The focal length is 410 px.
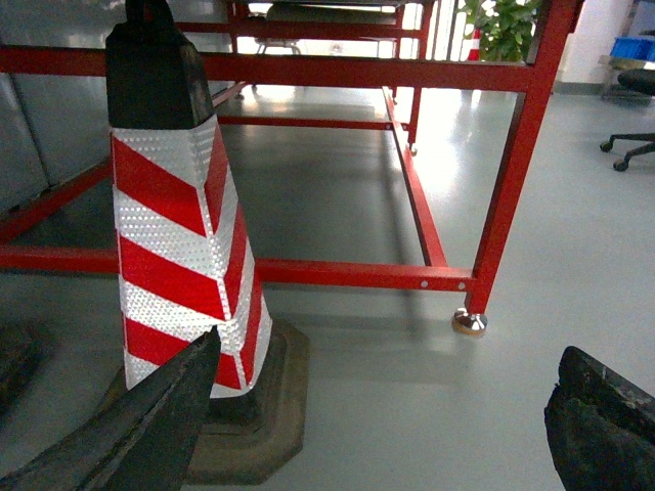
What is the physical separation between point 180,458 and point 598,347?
40.23 inches

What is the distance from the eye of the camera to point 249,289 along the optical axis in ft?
2.157

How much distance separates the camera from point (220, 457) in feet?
2.062

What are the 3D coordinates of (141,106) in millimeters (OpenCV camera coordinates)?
(-217, -166, 459)

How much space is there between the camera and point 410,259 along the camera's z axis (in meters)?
1.157

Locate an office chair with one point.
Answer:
(647,137)

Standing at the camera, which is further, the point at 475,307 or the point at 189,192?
the point at 475,307

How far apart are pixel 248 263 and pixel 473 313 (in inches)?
20.65

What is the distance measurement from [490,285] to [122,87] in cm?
74.5

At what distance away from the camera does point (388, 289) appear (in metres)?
1.045

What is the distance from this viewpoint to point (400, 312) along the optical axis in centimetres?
97.8

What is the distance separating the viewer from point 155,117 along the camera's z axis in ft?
1.519

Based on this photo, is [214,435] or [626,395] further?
[214,435]

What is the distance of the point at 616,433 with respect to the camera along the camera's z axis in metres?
0.075

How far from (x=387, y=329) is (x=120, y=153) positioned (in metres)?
0.649

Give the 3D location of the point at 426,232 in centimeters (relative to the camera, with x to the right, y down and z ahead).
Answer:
(22.6, -5.2, 101.8)

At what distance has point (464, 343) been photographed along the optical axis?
0.897 m

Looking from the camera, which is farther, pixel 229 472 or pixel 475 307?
pixel 475 307
